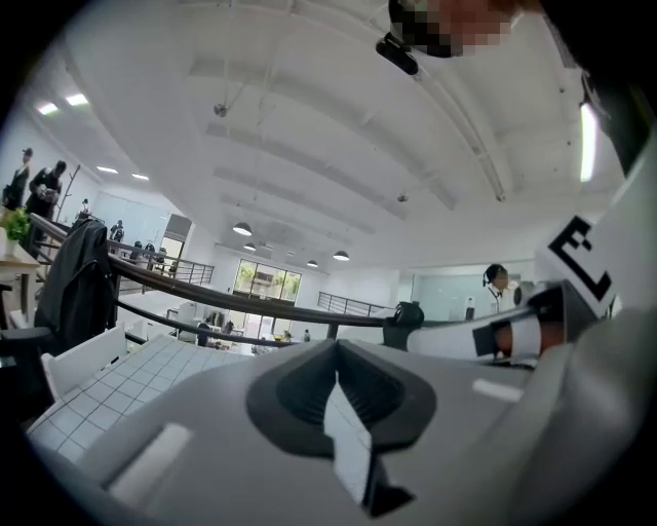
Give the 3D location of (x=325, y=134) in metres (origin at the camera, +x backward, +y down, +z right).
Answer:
(-2.244, -2.257, -0.107)

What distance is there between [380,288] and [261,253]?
4575mm

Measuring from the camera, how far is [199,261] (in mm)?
4245

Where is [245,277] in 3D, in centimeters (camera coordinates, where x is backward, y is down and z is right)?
(-544.2, 55.2, -327.5)

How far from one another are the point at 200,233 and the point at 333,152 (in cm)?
465.3

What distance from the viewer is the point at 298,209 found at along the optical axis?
177.63 inches

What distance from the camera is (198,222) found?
3.60 meters

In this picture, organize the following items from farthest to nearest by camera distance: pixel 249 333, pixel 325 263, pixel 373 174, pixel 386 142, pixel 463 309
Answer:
pixel 325 263 → pixel 249 333 → pixel 463 309 → pixel 373 174 → pixel 386 142

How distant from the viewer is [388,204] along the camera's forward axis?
379.1cm

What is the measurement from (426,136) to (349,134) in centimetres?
125.2

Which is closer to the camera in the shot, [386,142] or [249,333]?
[386,142]

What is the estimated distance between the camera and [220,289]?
4.97 meters

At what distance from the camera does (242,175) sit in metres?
3.44

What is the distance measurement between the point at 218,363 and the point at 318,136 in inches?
128.05

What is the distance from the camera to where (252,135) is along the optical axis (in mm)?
2343

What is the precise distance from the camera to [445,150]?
1.91 m

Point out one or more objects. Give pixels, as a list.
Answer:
- checked table (113, 385)
